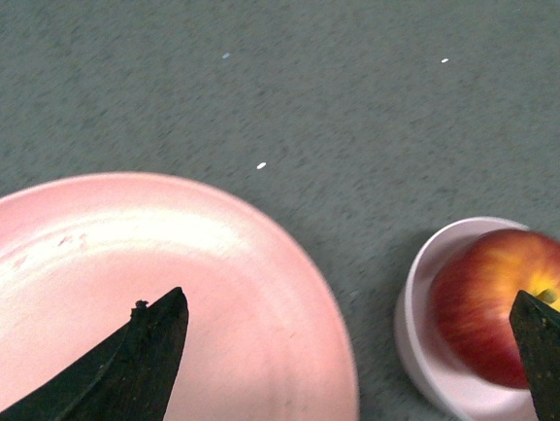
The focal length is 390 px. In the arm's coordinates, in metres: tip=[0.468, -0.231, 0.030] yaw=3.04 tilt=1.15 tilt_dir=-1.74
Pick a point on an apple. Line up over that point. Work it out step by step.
Apple: at (485, 296)
Spot straight below the gripper: (287, 403)
Gap right in the picture ≈ 0.082 m
Gap up in the picture ≈ 0.036 m
Picture right, in the arm's axes = (cos(yaw), sin(yaw)) = (cos(3.04), sin(3.04)) = (-0.995, 0.101)
Picture up, in the arm's axes = (-sin(yaw), cos(yaw)) = (-0.101, -0.995)
Move = gap right × picture right + gap up × picture up = 0.082 × (-0.995, 0.101) + 0.036 × (-0.101, -0.995) = (-0.085, -0.028) m
New position = tip + move = (0.468, -0.231) + (-0.085, -0.028) = (0.383, -0.259) m
Length of the move = √((-0.085)² + (-0.028)²) = 0.089 m
Already lined up (within 0.02 m)? 0.089 ≥ 0.02, so no
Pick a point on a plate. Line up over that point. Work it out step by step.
Plate: at (194, 247)
Spot straight below the gripper: (287, 403)
Gap right in the picture ≈ -0.059 m
Gap up in the picture ≈ 0.075 m
Picture right, in the arm's axes = (cos(yaw), sin(yaw)) = (cos(3.04), sin(3.04)) = (-0.995, 0.101)
Picture up, in the arm's axes = (-sin(yaw), cos(yaw)) = (-0.101, -0.995)
Move = gap right × picture right + gap up × picture up = -0.059 × (-0.995, 0.101) + 0.075 × (-0.101, -0.995) = (0.051, -0.081) m
New position = tip + move = (0.468, -0.231) + (0.051, -0.081) = (0.519, -0.312) m
Length of the move = √(0.051² + (-0.081)²) = 0.096 m
Already lined up (within 0.02 m)? 0.096 ≥ 0.02, so no
